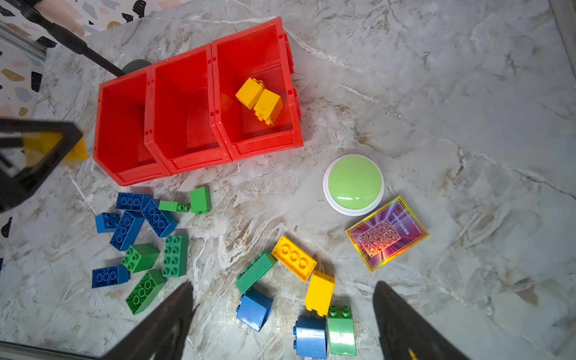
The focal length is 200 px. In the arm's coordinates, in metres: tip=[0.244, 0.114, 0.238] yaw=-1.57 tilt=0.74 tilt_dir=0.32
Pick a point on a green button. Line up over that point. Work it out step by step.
Green button: pixel (353, 182)
Where the gripper would land: (323, 249)
Offset right in the image ~ 0.048 m
Offset up in the image ~ 0.086 m
Image right, in the arm's axes = (cos(yaw), sin(yaw)) = (cos(-1.57), sin(-1.57)) = (0.001, -1.000)
Image up, in the arm's axes = (-sin(yaw), cos(yaw)) = (1.000, 0.001)
Move = offset right * image right + offset up * image up = 0.048 * (0.001, -1.000) + 0.086 * (1.000, 0.001) = (0.086, -0.048) m
Target = tip + move = (0.244, 0.114) + (0.086, -0.048) = (0.330, 0.066) m
Distance to move = sqrt(0.086**2 + (-0.048)**2) = 0.098 m
Lined up to begin with (within 0.02 m)? 0.098 >= 0.02, so no
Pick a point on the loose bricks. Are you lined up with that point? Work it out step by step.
Loose bricks: pixel (174, 255)
Where the gripper would land: (323, 249)
Offset right in the image ~ -0.252 m
Offset up in the image ~ -0.013 m
Image right, in the arm's axes = (cos(yaw), sin(yaw)) = (cos(-1.57), sin(-1.57)) = (0.001, -1.000)
Image up, in the arm's axes = (-sin(yaw), cos(yaw)) = (1.000, 0.001)
Move = offset right * image right + offset up * image up = -0.252 * (0.001, -1.000) + (-0.013) * (1.000, 0.001) = (-0.013, 0.252) m
Target = tip + move = (0.244, 0.114) + (-0.013, 0.252) = (0.231, 0.366) m
Distance to move = sqrt((-0.013)**2 + 0.252**2) = 0.252 m
Lined up (within 0.02 m)? 0.252 >= 0.02, so no
